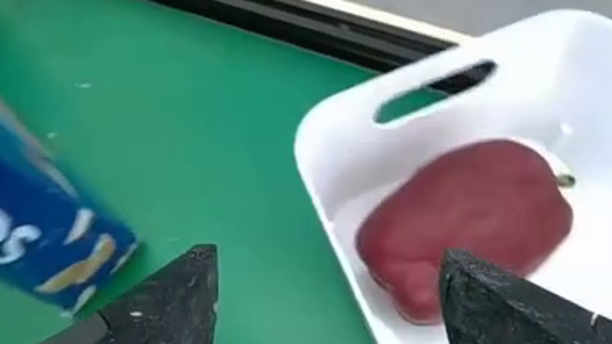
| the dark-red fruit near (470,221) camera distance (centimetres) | 21.7 |
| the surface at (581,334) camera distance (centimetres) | 6.9 |
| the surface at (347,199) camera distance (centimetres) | 27.9 |
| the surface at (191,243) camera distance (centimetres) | 28.7 |
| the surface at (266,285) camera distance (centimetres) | 26.9 |
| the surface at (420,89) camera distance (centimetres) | 31.7 |
